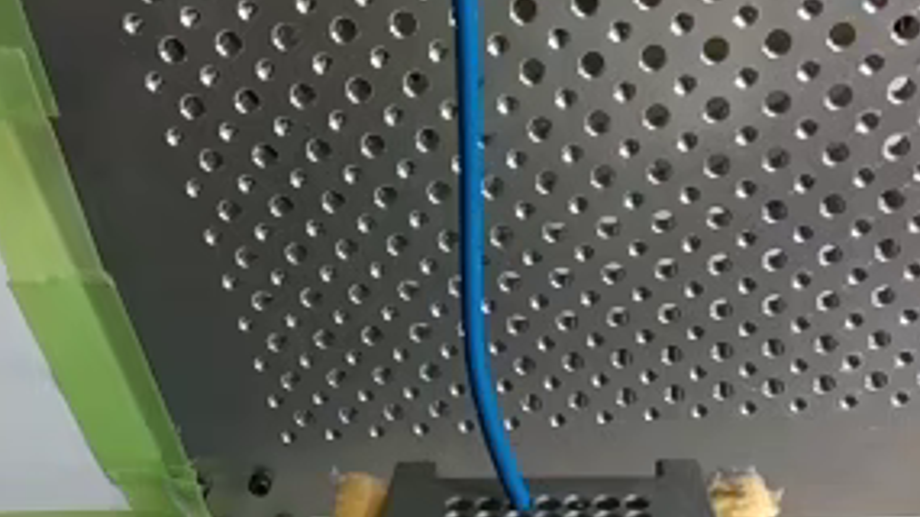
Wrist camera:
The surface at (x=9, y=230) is 0.000 m above the table.
